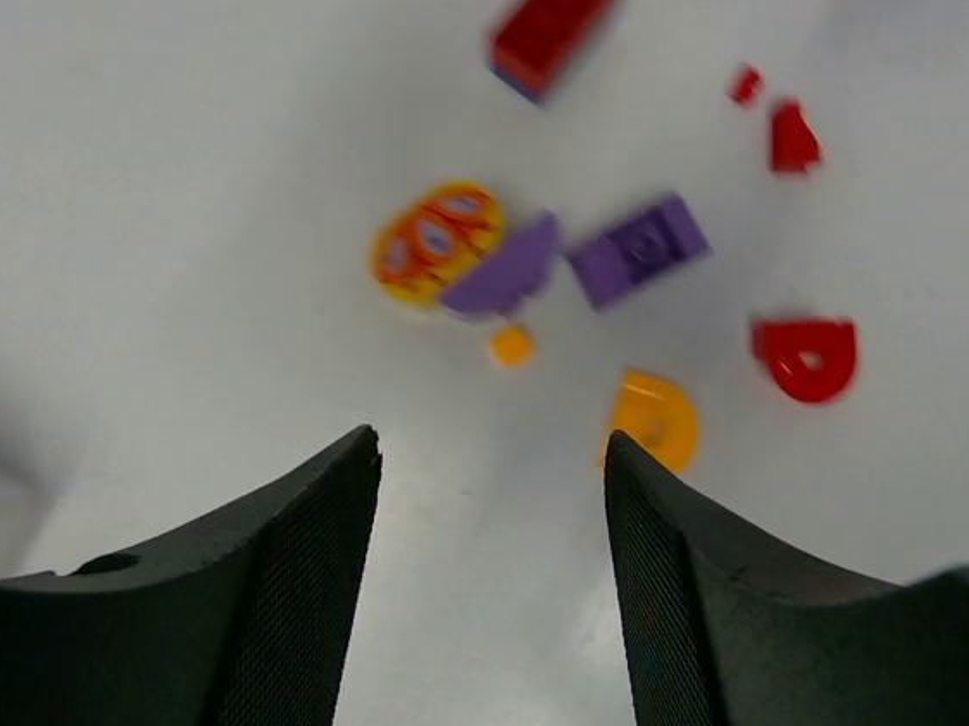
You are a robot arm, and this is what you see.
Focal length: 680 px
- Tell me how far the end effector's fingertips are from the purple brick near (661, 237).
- 7.5 inches in a straight line.
